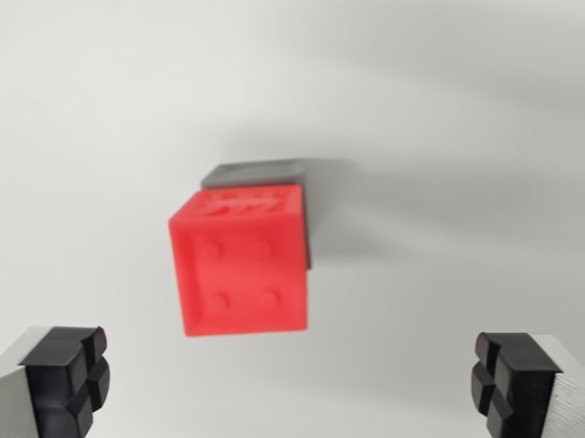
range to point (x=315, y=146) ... 11.2 in
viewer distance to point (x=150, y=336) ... 12.6 in
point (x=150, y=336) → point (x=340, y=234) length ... 5.8 in
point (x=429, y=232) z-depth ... 11.7 in
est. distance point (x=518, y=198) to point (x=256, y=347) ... 7.8 in
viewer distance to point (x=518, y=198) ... 11.4 in
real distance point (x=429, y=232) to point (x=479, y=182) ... 1.7 in
